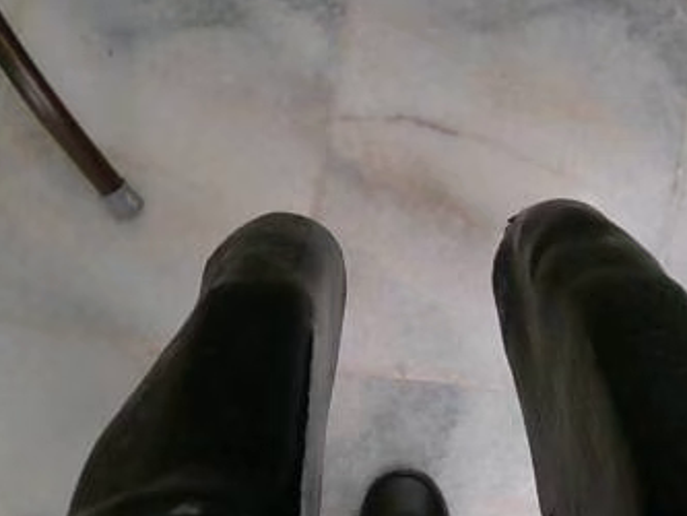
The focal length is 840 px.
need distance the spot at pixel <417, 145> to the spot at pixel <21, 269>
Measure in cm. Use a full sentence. The vector from the spot at pixel <417, 145> to the spot at pixel <21, 269> has a length of 33.7 centimetres.
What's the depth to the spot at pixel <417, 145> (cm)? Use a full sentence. The camera sees the spot at pixel <417, 145> at a depth of 67.6 centimetres.
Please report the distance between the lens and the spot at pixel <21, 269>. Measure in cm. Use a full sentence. Along the camera's viewing axis, the spot at pixel <21, 269> is 69.6 centimetres out.
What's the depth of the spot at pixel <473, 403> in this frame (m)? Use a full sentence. The range from the camera to the spot at pixel <473, 403> is 0.649 metres.
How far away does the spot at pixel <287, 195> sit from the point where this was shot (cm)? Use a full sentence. Looking through the camera, the spot at pixel <287, 195> is about 68.2 centimetres away.
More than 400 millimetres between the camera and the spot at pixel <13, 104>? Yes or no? yes
